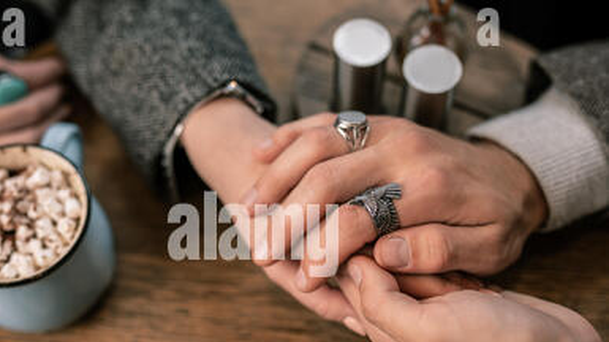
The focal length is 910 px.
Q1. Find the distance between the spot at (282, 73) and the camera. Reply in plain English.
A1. Looks like 609 mm.

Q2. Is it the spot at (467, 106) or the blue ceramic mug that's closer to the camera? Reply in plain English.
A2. Should be the blue ceramic mug.

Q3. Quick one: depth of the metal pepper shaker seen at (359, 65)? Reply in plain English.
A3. Looks like 529 mm.

